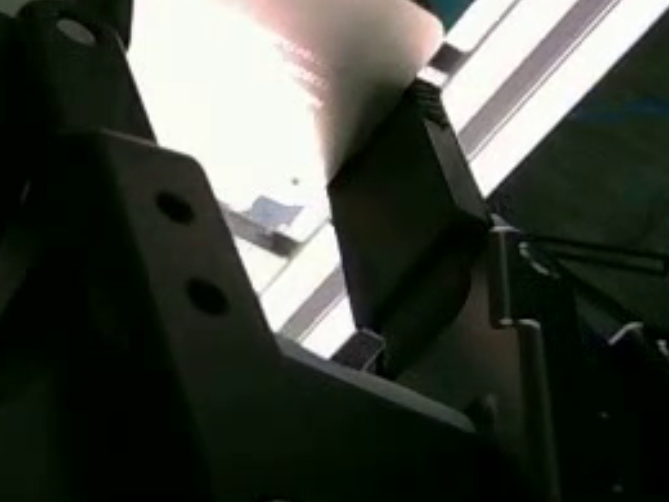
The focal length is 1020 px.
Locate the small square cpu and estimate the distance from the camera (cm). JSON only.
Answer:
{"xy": [286, 47], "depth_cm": 14.6}

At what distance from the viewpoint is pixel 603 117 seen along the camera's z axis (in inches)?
52.24

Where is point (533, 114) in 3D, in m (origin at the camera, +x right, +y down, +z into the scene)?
(0.055, -0.039, 0.297)

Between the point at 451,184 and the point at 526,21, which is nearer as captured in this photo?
the point at 451,184

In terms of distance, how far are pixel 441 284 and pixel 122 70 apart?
0.048 m

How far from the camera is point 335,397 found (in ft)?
0.289

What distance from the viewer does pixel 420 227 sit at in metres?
0.136

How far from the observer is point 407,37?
14.8cm

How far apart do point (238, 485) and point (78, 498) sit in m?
0.011

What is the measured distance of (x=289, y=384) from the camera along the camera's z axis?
0.082 m

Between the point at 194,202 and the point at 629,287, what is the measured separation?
55.03 inches

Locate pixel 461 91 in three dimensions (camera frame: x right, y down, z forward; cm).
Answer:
(3.5, -4.5, 29.1)

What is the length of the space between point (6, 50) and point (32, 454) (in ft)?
0.187

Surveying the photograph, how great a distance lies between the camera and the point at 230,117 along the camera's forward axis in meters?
0.150

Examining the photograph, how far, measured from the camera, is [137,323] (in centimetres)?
7.8

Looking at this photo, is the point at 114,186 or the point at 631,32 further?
the point at 631,32

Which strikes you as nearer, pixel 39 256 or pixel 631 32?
pixel 39 256

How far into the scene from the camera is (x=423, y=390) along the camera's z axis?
11.9cm
